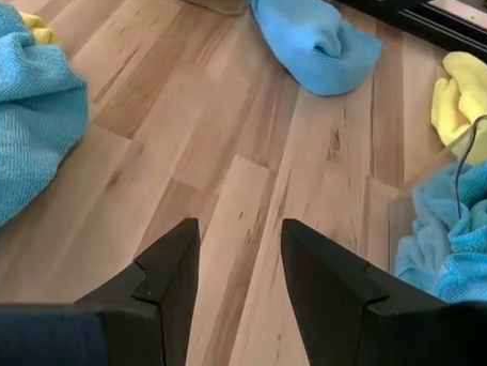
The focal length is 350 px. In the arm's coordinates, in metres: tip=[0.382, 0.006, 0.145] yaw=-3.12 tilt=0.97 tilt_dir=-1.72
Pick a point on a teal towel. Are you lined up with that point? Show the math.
Teal towel: pixel (474, 257)
Spot straight below the gripper: (174, 329)
Offset right in the picture ≈ 0.159 m
Offset up in the picture ≈ 0.028 m
Picture right, in the arm's axes = (cos(yaw), sin(yaw)) = (cos(-3.12), sin(-3.12)) = (-1.000, -0.022)
Picture up, in the arm's axes = (-sin(yaw), cos(yaw)) = (0.022, -1.000)
Move = offset right × picture right + offset up × picture up = 0.159 × (-1.000, -0.022) + 0.028 × (0.022, -1.000) = (-0.158, -0.031) m
New position = tip + move = (0.382, 0.006) + (-0.158, -0.031) = (0.224, -0.025) m
Length of the move = √((-0.158)² + (-0.031)²) = 0.161 m
Lined up (within 0.02 m)? 0.161 ≥ 0.02, so no
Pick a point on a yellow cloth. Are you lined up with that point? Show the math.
Yellow cloth: pixel (45, 35)
Spot straight below the gripper: (174, 329)
Offset right in the picture ≈ -0.133 m
Offset up in the picture ≈ 0.223 m
Picture right, in the arm's axes = (cos(yaw), sin(yaw)) = (cos(-3.12), sin(-3.12)) = (-1.000, -0.022)
Picture up, in the arm's axes = (-sin(yaw), cos(yaw)) = (0.022, -1.000)
Move = offset right × picture right + offset up × picture up = -0.133 × (-1.000, -0.022) + 0.223 × (0.022, -1.000) = (0.138, -0.220) m
New position = tip + move = (0.382, 0.006) + (0.138, -0.220) = (0.520, -0.214) m
Length of the move = √(0.138² + (-0.220)²) = 0.260 m
Lined up (within 0.02 m)? 0.260 ≥ 0.02, so no
